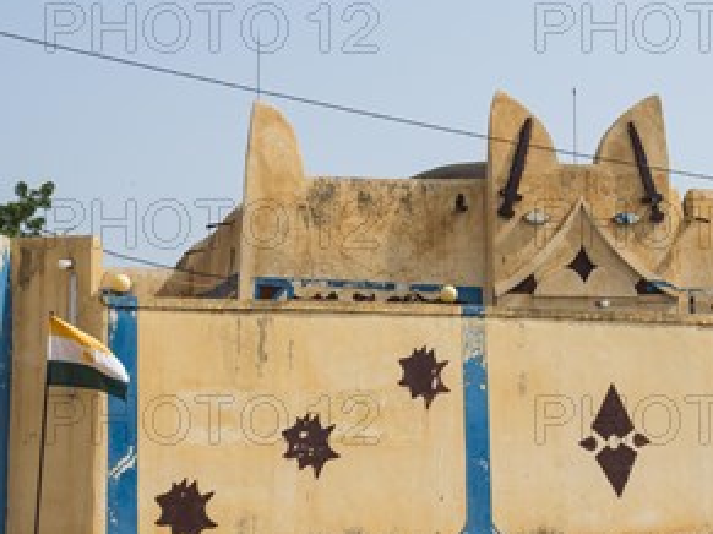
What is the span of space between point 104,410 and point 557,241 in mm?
8237

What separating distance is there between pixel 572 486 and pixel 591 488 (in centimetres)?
26

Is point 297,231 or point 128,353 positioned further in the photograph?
point 297,231

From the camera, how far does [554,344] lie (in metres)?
14.8

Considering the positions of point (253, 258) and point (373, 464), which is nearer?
point (373, 464)

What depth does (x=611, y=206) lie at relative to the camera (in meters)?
19.5

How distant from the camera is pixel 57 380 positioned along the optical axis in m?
12.1

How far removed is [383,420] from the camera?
45.0ft

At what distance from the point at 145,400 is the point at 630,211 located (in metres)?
9.09

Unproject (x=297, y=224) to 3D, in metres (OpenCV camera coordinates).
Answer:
(-0.77, -0.56, 18.31)

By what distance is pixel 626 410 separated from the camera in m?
15.2

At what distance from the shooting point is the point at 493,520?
1416cm

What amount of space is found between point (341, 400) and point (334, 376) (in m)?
0.25

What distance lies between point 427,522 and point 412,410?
1121mm

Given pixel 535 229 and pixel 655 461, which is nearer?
pixel 655 461

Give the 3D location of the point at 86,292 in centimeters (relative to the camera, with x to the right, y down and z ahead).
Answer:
(-246, 23, 1264)

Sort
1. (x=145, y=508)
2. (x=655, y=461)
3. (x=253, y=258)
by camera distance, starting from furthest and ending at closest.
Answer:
(x=253, y=258), (x=655, y=461), (x=145, y=508)

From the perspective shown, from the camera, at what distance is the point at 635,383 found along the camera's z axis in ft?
50.1

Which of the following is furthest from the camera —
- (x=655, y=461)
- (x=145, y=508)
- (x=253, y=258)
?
(x=253, y=258)

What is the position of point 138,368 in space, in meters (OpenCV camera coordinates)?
(-2.01, 0.94, 12.73)

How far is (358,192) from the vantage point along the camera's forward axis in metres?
18.7

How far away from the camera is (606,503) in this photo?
587 inches

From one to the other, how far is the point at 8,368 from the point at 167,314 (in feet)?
5.12
